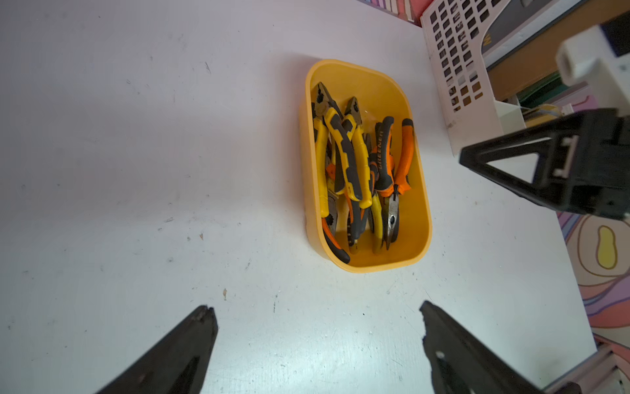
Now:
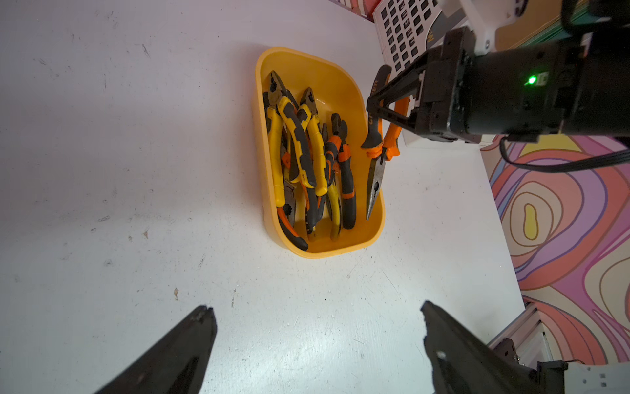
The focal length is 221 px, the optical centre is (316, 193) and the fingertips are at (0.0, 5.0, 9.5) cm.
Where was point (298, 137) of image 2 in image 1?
[345, 148]
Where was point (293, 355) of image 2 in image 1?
[330, 367]
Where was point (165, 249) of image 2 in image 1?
[217, 250]
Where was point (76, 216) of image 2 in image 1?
[147, 217]
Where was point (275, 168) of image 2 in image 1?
[320, 178]
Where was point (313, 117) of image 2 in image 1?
[358, 127]
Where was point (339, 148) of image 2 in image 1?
[382, 158]
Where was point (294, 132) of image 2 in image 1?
[341, 143]
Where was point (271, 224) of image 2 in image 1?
[314, 234]
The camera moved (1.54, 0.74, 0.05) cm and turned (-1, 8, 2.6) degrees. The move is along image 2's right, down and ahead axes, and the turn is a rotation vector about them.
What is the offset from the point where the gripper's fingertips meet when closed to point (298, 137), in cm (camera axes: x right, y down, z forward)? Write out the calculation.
Same point in image 1: (345, 148)
Lens distortion: small
With the camera's turn undone = (345, 148) rotated by (1, -8, -2.6) degrees = (312, 144)
Disparity in x = 312 − 298 = 14 px
Pixels from centre = 312 − 316 = -4 px
Depth = (focal length × move right − pixels from centre × move ahead) ÷ disparity = (221 × 1.54 − (-4) × 0.05) ÷ 14 = (340.34 − (-0.2)) ÷ 14 = 340.54 ÷ 14 = 24.3 cm
Right of the camera ≈ -1.9 cm
Down from the camera ≈ -5.8 cm
From the fingertips = (right, down, depth) − fingertips = (-1.9, -5.8, 24.3) − (0.0, 5.0, 9.5) = (-1.9, -10.8, 14.8) cm
Is that point where the fingertips would close? no
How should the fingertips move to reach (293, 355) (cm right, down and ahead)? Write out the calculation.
Same point in image 1: (330, 367)
Lens distortion: small, but non-square pixels can throw off triangulation
Depth by eye ≈ 26.5 cm
Right of the camera ≈ -2.7 cm
Down from the camera ≈ 18.2 cm
From the fingertips = (right, down, depth) − fingertips = (-2.7, 18.2, 26.5) − (0.0, 5.0, 9.5) = (-2.7, 13.2, 17.0) cm
Is that point where the fingertips would close? no
